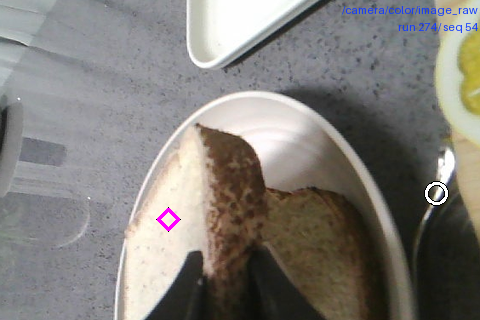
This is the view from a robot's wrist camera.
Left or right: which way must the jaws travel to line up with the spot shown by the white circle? The answer is right.
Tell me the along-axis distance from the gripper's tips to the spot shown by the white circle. 28 millimetres from the fingertips.
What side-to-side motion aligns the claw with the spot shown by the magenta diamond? Something like 23 millimetres to the left.
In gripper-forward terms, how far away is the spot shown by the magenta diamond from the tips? Close to 34 millimetres.
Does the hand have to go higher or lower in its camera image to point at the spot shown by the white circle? The answer is up.
